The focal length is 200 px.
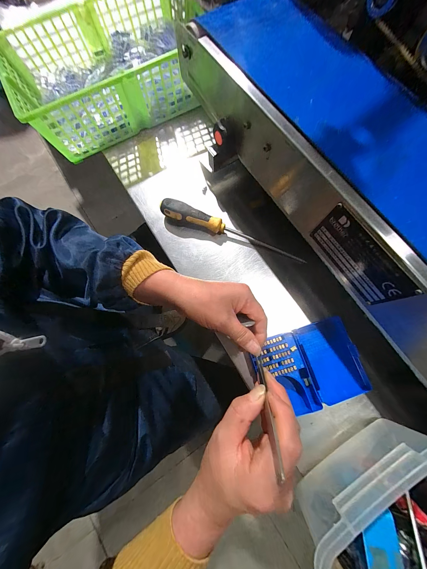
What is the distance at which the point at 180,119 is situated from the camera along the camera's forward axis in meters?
0.43

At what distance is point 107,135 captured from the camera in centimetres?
39.4

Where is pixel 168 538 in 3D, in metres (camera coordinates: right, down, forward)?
(-0.041, 0.232, 0.187)

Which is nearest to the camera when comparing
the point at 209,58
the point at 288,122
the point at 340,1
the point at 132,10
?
the point at 288,122

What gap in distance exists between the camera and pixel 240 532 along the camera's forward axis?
80.6cm

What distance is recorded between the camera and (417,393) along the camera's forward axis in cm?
29.7

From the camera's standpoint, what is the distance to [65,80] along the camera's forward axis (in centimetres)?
41.1

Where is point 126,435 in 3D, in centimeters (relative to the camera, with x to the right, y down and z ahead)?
(-14.1, 24.3, 33.0)

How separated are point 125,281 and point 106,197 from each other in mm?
1370

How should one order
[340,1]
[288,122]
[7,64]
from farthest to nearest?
[7,64] > [340,1] > [288,122]

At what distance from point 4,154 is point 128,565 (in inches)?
79.74

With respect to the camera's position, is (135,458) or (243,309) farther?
(135,458)

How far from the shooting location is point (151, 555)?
0.19m

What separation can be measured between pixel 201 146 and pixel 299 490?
0.56 meters

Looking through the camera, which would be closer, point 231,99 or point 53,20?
point 231,99

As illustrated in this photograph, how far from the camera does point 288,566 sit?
749 millimetres

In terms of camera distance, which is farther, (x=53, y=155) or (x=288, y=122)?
(x=53, y=155)

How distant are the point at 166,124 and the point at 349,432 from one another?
621 mm

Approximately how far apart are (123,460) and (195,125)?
0.63 metres

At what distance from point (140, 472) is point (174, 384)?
15.1 centimetres

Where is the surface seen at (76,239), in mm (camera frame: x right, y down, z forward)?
(-171, -57, 256)

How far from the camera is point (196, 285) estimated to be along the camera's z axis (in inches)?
9.17

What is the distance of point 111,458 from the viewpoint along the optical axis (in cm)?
29.6
